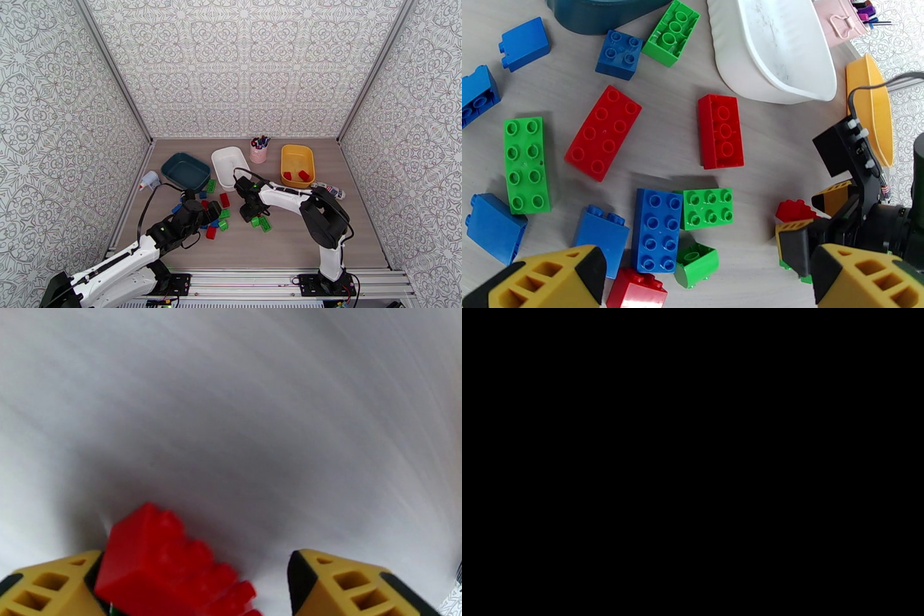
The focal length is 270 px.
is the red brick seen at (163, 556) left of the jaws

yes

